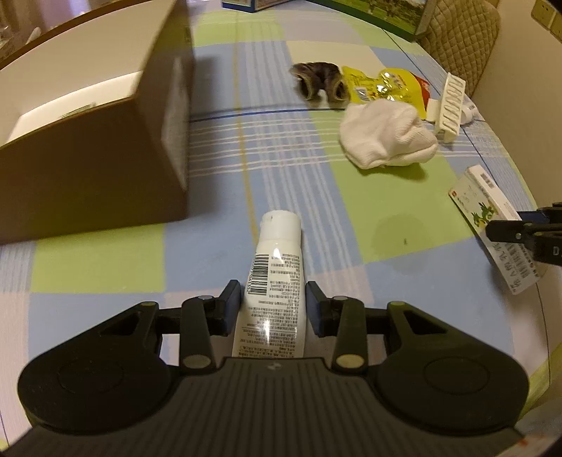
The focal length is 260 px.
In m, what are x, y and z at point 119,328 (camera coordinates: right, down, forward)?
(-0.054, 0.037, 0.075)

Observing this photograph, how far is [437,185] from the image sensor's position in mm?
227

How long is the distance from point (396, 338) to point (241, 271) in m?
0.126

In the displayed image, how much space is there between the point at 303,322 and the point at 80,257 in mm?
185

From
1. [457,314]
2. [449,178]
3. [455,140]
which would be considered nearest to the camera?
[457,314]

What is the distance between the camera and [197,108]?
25.5 centimetres

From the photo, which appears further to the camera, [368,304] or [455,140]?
[455,140]

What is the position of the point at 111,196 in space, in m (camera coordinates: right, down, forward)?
(-0.108, -0.018, 0.150)

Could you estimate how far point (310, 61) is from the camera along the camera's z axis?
30.8 cm

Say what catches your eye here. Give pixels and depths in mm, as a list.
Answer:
- checked tablecloth (351, 218): 205 mm
- brown cardboard box (105, 151): 114 mm
- white tube (272, 281): 143 mm

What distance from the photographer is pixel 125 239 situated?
0.609ft

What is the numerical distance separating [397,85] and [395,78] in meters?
0.014

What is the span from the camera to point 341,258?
189 mm

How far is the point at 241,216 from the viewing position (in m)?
0.201

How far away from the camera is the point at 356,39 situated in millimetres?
357

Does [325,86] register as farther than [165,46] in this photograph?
Yes

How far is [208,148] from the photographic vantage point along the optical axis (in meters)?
0.231

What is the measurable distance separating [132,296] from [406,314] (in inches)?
6.86
